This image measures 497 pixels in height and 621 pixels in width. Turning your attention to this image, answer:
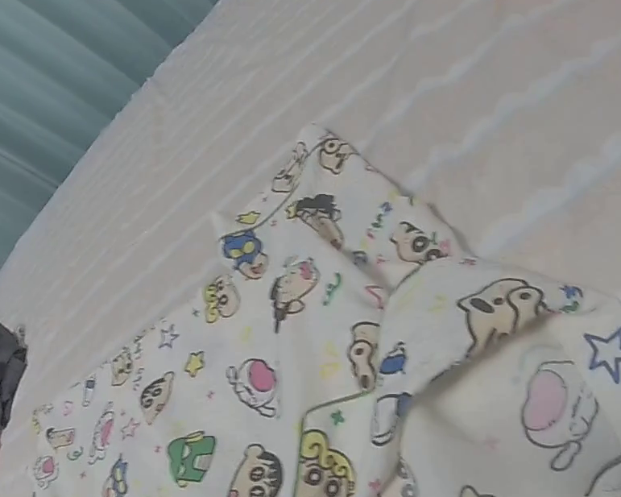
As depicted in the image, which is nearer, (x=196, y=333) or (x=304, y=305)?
(x=304, y=305)

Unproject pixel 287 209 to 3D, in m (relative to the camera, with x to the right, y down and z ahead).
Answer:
(-0.020, -0.034, 0.363)

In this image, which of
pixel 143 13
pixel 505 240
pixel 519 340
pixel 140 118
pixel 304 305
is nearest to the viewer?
pixel 519 340

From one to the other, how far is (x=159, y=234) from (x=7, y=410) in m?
0.48

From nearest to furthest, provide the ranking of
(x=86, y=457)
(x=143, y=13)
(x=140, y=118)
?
(x=86, y=457), (x=140, y=118), (x=143, y=13)

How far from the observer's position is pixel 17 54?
122.8 cm

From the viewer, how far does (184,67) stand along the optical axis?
3.008 ft

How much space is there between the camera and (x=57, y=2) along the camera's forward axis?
3.903 feet

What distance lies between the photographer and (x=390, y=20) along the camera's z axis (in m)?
0.44

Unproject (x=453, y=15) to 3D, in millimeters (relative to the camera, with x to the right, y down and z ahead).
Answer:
(138, -222, 379)

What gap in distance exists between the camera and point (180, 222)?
1.622 ft

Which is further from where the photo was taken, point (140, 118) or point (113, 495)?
point (140, 118)

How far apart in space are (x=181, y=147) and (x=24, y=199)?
4.500 ft

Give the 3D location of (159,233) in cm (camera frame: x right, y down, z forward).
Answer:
(-19.2, -2.4, 51.9)

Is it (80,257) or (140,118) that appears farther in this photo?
(140,118)

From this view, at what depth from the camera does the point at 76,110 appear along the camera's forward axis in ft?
4.72

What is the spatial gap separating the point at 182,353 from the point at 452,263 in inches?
9.57

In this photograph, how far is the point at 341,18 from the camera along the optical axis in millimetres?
520

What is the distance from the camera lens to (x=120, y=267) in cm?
54.8

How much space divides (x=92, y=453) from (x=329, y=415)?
1.010ft

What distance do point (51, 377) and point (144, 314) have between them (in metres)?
0.26

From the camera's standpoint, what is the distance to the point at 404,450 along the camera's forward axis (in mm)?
186

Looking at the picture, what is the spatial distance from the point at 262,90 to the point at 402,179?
0.32 metres
